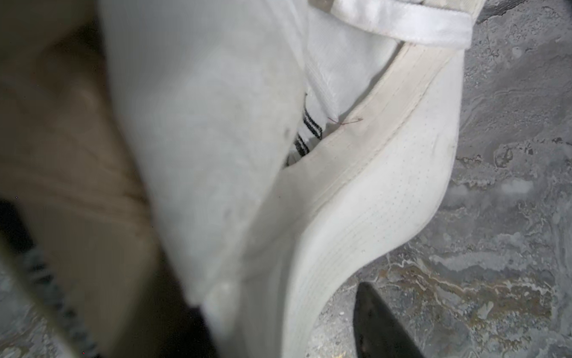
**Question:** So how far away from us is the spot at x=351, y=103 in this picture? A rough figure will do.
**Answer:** 6 in

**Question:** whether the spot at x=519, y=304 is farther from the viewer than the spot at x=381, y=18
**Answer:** Yes

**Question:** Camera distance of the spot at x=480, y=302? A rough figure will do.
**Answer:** 9 in

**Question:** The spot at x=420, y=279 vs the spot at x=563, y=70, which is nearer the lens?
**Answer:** The spot at x=420, y=279

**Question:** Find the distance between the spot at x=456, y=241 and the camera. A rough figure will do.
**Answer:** 9 in

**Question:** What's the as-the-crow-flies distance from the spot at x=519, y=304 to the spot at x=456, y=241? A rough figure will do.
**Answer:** 3 in

